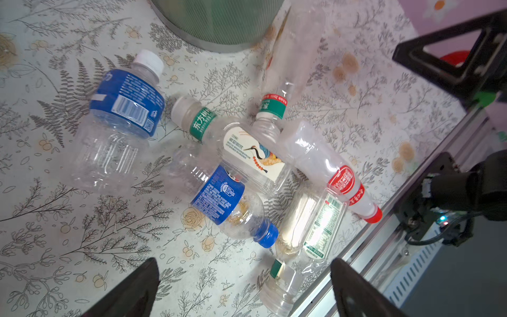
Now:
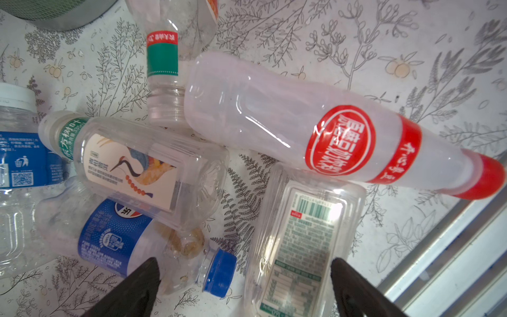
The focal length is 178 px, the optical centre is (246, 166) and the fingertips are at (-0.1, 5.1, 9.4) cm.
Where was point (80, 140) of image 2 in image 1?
[222, 124]
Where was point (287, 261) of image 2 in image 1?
[320, 222]
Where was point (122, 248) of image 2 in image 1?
[233, 196]
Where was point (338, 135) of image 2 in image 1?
[343, 177]
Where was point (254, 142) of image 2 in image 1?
[310, 167]
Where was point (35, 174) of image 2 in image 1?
[155, 126]
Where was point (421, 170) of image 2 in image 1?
[361, 202]
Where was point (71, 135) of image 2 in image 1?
[208, 117]
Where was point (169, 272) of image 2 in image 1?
[251, 219]
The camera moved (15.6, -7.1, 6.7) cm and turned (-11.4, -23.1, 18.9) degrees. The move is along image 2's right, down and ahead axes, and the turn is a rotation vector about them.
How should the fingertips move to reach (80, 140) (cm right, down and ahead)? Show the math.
In image 1: (222, 124)
Lens distortion: small
Without the rotation = (222, 124) rotated by (11.4, 23.1, -18.9) degrees = (275, 82)
Shift in x = 275 - 80 = 195 px
Pixels from centre = 275 - 246 = 29 px
Depth = (focal length * move right - pixels from centre * move ahead) / shift = (178 * 15.6 - 29 * 6.7) / 195 = (2776.8 - 194.3) / 195 = 2582.5 / 195 = 13.2 cm
Right of the camera = (x - centre x) * depth / focal length = (80 - 246) * 13.2 / 178 = -12.3 cm
Down from the camera = (y - centre y) * depth / focal length = (140 - 166) * 13.2 / 178 = -1.9 cm
From the fingertips = (right, down, depth) - fingertips = (-12.3, -1.9, 13.2) - (-0.1, 5.1, 9.4) = (-12.2, -7.0, 3.8) cm
Between the fingers? no
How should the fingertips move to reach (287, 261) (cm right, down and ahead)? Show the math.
In image 1: (320, 222)
Lens distortion: small
Without the rotation = (320, 222) rotated by (11.4, 23.1, -18.9) degrees = (437, 148)
Shift in x = 437 - 287 = 150 px
Pixels from centre = 437 - 246 = 191 px
Depth = (focal length * move right - pixels from centre * move ahead) / shift = (178 * 15.6 - 191 * 6.7) / 150 = (2776.8 - 1279.7) / 150 = 1497.1 / 150 = 10.0 cm
Right of the camera: about 2.3 cm
Down from the camera: about 5.0 cm
From the fingertips = (right, down, depth) - fingertips = (2.3, 5.0, 10.0) - (-0.1, 5.1, 9.4) = (2.4, -0.1, 0.6) cm
Between the fingers? maybe
